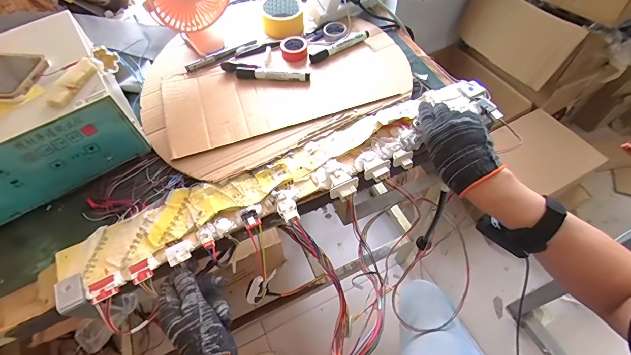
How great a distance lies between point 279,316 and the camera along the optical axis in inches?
43.58

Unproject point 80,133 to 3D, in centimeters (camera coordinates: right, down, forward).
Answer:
(-31.7, -5.9, 43.2)

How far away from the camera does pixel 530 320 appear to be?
92.6 cm

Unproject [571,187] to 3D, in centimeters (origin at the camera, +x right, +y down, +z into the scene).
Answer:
(92.5, 3.8, 116.0)

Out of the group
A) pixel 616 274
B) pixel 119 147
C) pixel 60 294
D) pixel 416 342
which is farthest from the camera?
pixel 416 342

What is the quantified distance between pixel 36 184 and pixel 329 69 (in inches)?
18.95

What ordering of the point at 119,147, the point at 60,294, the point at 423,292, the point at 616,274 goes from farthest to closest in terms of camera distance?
the point at 423,292, the point at 119,147, the point at 60,294, the point at 616,274

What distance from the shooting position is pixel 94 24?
63.5 cm

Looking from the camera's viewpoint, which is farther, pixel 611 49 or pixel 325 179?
pixel 611 49

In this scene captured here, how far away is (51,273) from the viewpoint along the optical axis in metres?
0.42

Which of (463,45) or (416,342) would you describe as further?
(463,45)

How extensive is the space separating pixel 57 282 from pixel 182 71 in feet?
1.28

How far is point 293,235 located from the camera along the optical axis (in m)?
0.62

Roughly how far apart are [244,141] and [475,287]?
101.0 centimetres

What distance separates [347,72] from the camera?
1.922 ft

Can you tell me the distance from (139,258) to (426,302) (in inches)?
23.66

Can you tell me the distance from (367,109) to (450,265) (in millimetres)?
911

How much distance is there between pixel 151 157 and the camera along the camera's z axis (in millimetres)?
524

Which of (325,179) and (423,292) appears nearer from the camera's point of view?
(325,179)

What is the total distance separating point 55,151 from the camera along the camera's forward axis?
1.403 ft

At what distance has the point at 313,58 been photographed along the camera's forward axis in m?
0.59

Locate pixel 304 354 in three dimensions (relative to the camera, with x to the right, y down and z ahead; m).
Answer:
(-0.037, 0.601, 1.089)

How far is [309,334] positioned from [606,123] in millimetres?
1658
